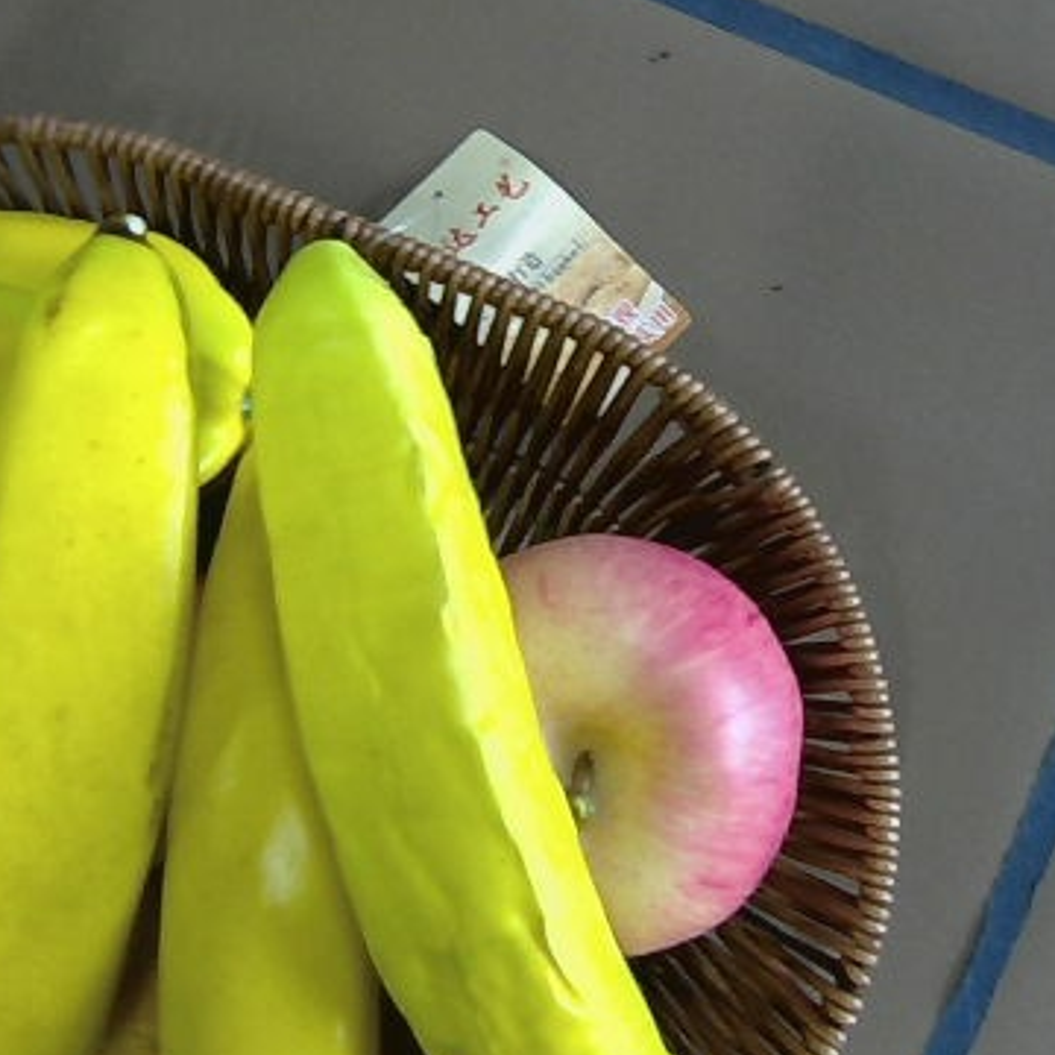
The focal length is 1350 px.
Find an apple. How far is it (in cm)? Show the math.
Pixel: (669, 693)
Edge pixels: (613, 534), (738, 910)
Size in pixels = sqrt((738 - 613)**2 + (910 - 534)**2) = 396 px
Actual size ~ 7.5 cm
Distance = focal length * actual size / size in pixels = 1350 * 7.5 / 396 = 25.6 cm
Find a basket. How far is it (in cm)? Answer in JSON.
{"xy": [590, 435], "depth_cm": 30.7}
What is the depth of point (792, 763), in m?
0.262
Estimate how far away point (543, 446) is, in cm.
31.6
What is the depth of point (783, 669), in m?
0.266
